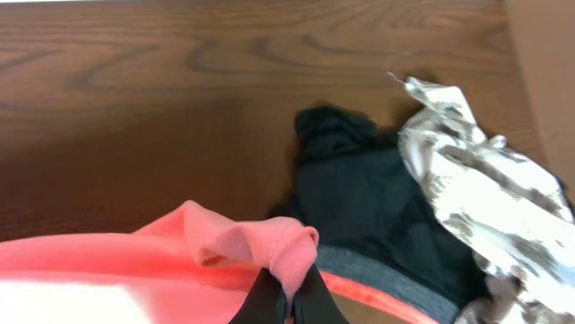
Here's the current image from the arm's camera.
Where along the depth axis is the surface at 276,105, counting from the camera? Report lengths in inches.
16.5 inches.
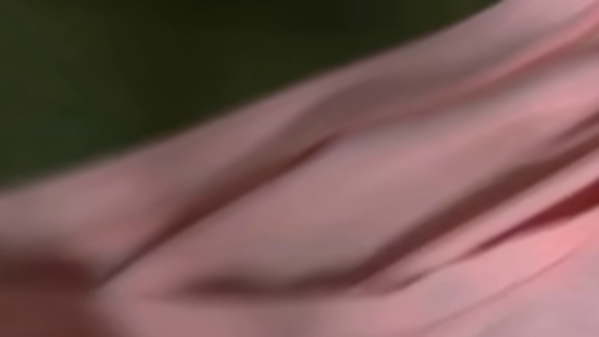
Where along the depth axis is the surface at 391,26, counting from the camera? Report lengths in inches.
9.3 inches.
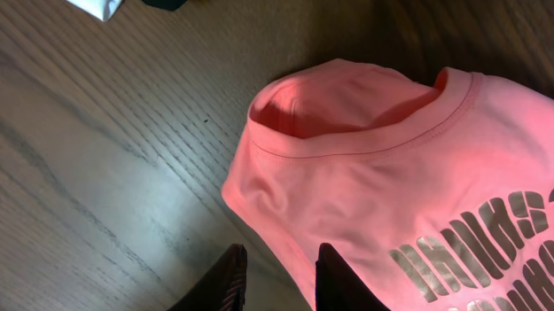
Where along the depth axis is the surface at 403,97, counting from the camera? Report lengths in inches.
7.4 inches.
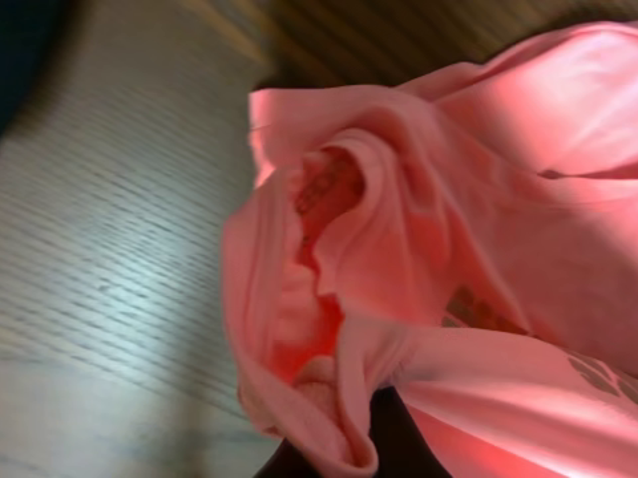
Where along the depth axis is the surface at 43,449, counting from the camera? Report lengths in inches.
9.6 inches.
